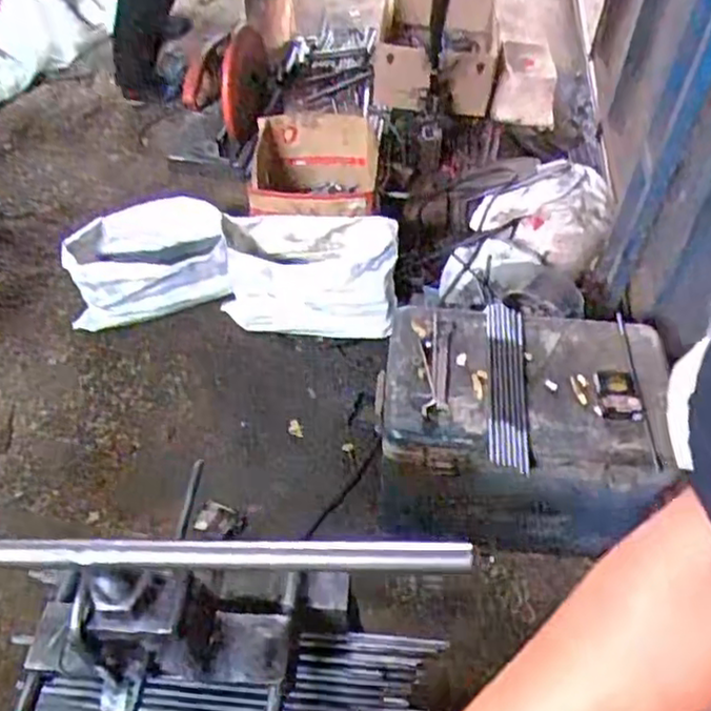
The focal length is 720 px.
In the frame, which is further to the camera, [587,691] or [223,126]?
[223,126]

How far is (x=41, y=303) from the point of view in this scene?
1.915 metres

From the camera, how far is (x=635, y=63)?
2140 mm

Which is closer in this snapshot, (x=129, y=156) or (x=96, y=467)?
(x=96, y=467)

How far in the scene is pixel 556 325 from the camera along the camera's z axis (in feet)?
4.358

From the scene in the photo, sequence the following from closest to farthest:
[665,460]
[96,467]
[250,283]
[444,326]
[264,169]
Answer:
[665,460] < [444,326] < [96,467] < [250,283] < [264,169]

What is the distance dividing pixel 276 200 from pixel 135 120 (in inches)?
47.83

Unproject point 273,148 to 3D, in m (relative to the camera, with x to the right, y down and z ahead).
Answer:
(-0.243, -0.615, 2.133)

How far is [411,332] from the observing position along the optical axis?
129.0cm

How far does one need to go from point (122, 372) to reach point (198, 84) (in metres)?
0.980

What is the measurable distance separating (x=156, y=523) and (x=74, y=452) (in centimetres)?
24.6

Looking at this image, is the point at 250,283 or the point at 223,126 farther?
the point at 223,126

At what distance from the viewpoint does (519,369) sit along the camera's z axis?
49.75 inches

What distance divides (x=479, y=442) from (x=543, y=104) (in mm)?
1616

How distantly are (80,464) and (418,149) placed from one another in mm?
1212

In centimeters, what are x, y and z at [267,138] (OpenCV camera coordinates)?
(-25.3, -62.4, 206.1)

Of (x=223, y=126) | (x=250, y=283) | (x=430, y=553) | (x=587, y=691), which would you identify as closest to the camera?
(x=587, y=691)

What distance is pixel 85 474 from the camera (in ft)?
5.171

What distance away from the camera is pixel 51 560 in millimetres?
474

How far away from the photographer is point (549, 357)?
1281 millimetres

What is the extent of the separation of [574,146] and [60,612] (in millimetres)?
2347

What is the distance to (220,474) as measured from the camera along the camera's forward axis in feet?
5.162

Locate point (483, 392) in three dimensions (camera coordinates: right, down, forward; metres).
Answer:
(0.219, 0.064, 1.227)
